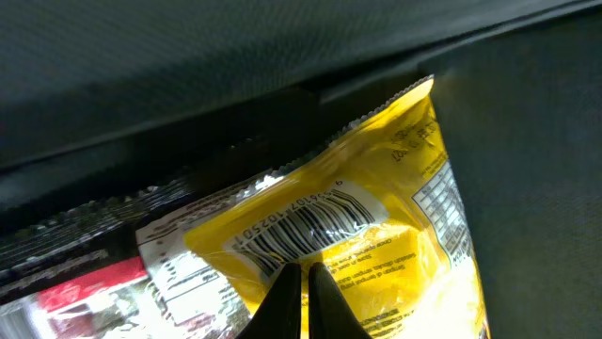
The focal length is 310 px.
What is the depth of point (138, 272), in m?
0.09
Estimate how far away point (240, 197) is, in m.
0.09
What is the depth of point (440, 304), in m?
0.10
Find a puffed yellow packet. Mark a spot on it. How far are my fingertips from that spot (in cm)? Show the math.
Where the fingertips would meet: at (299, 278), depth: about 9.5 cm
Puffed yellow packet: at (362, 212), depth: about 8.7 cm
Ahead = object depth - fingertip depth = 8.7 - 9.5 = -0.8 cm
Right of the fingertips: about 1.8 cm
Down from the fingertips: about -2.2 cm
Straight-line distance = sqrt(ahead^2 + right^2 + down^2) = sqrt((-0.8)^2 + 1.8^2 + (-2.2)^2) = 3.0 cm
